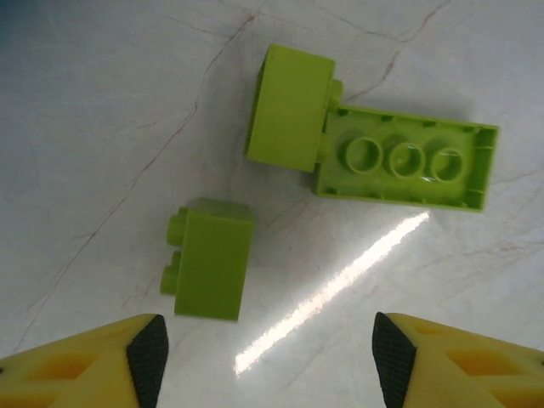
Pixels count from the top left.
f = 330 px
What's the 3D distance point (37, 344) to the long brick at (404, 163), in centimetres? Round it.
Approximately 15 cm
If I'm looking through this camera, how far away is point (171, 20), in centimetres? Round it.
Approximately 11 cm
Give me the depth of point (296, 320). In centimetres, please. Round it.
Approximately 14 cm
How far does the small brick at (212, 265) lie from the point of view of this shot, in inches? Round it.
Approximately 4 in
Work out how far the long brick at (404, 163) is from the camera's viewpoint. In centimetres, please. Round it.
Approximately 12 cm
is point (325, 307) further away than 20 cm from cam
Nope
